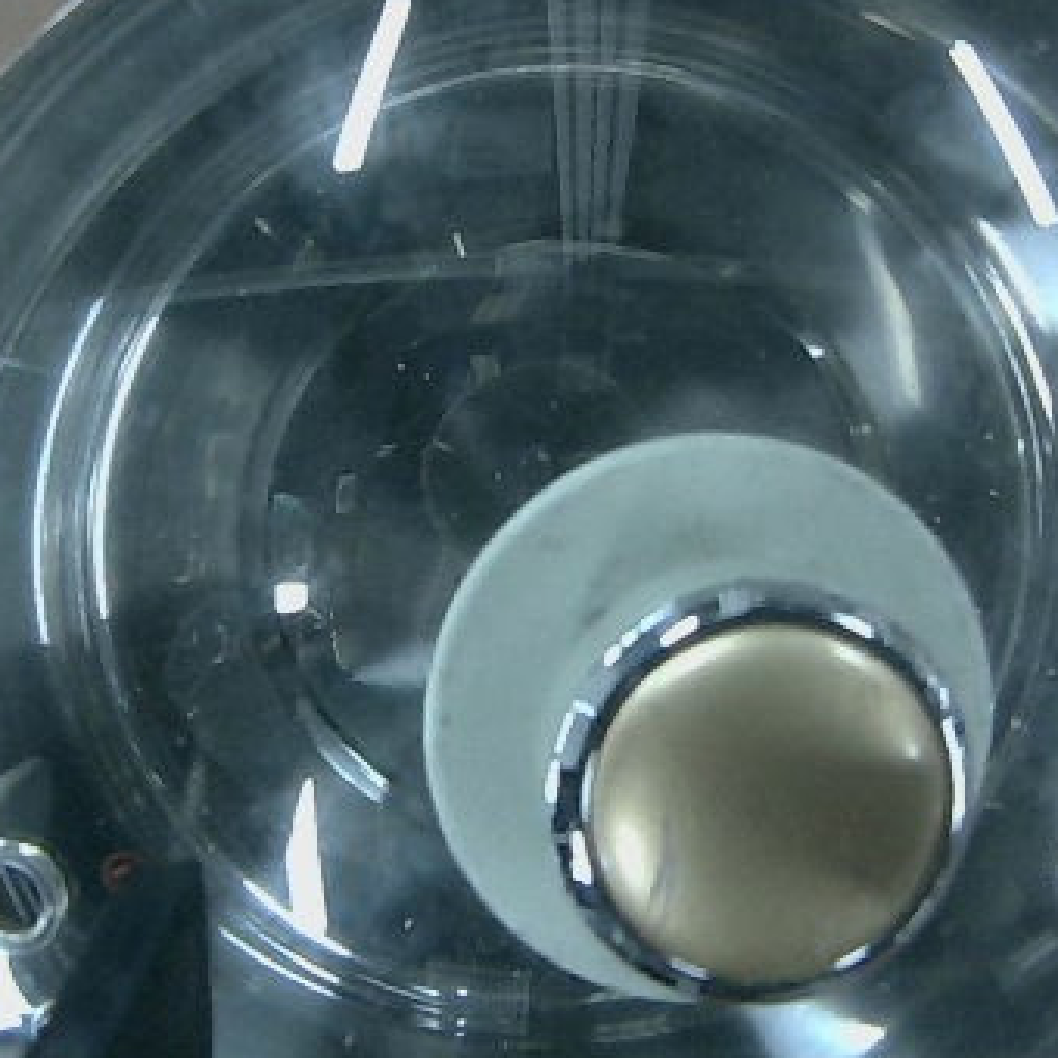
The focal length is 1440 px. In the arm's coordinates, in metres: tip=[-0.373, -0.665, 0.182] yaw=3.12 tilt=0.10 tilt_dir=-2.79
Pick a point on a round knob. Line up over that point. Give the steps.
Round knob: pixel (767, 795)
Spot straight below the gripper: (636, 885)
Error right in the picture: about 0.012 m
Error up in the picture: about 0.015 m
Picture right, in the arm's axes = (cos(yaw), sin(yaw)) = (cos(3.12), sin(3.12)) = (-1.000, 0.022)
Picture up, in the arm's axes = (-sin(yaw), cos(yaw)) = (-0.022, -1.000)
Move = error right * picture right + error up * picture up = 0.012 * (-1.000, 0.022) + 0.015 * (-0.022, -1.000) = (-0.012, -0.015) m
Goal = tip + move = (-0.373, -0.665) + (-0.012, -0.015) = (-0.385, -0.680) m
Distance to move = sqrt((-0.012)^2 + (-0.015)^2) = 0.019 m
Lined up before the move (within 0.02 m)? 0.019 < 0.02, so yes
